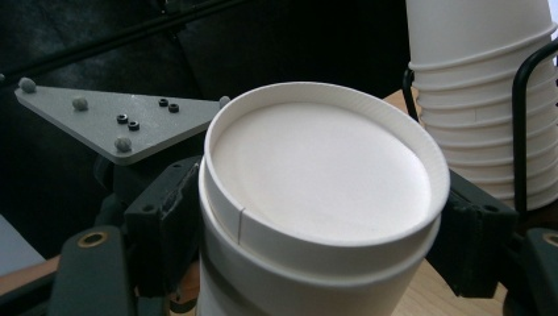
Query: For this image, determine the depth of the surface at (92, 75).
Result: 91.4cm
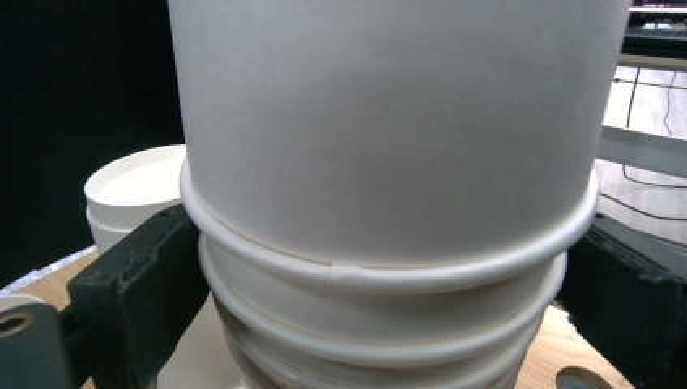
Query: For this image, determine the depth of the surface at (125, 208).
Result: 12.8cm
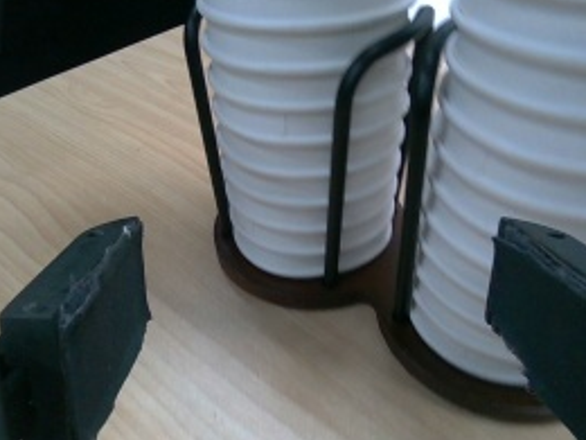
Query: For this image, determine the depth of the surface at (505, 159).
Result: 14.4cm
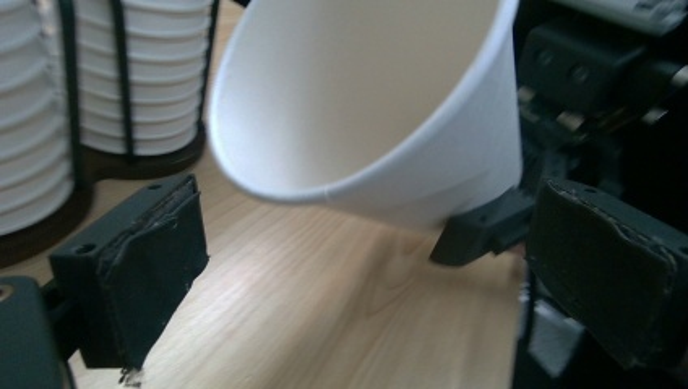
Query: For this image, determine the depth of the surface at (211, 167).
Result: 28.0cm
